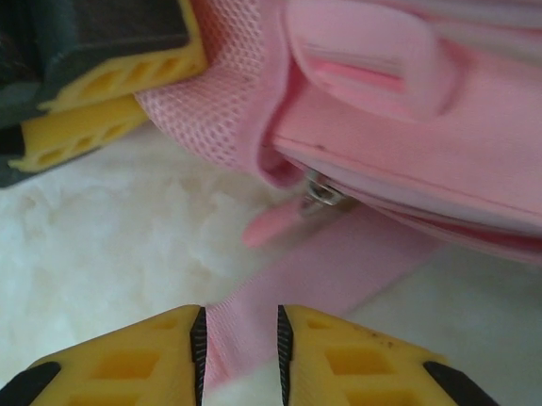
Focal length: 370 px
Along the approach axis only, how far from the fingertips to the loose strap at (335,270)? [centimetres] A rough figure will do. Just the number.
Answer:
3
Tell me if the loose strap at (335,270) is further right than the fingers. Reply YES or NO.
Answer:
YES.
